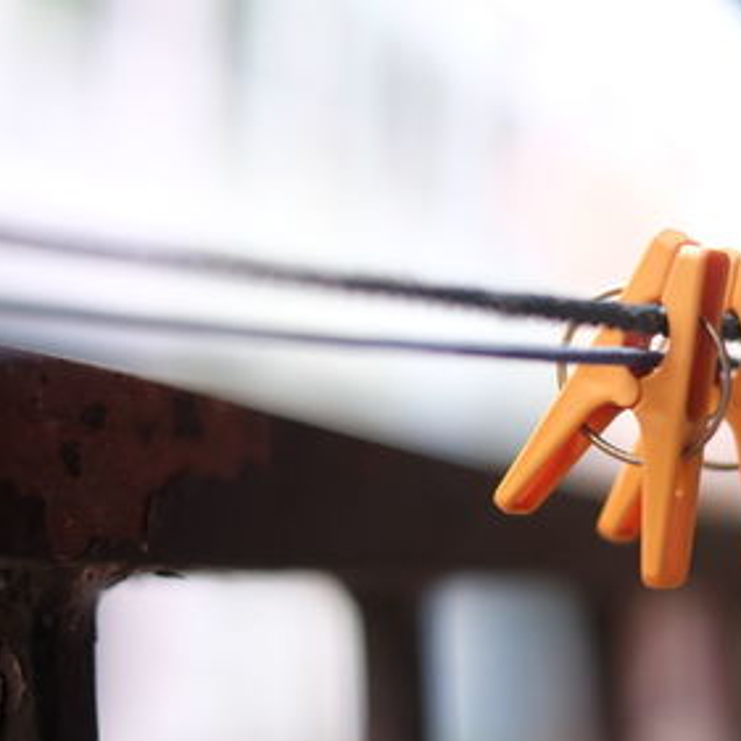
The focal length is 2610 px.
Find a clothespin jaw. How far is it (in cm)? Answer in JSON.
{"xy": [679, 415], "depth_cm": 44.5}
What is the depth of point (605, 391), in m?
0.450
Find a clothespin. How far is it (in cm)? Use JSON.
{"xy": [650, 404], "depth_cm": 44.8}
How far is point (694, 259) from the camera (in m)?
0.447
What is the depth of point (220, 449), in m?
0.464
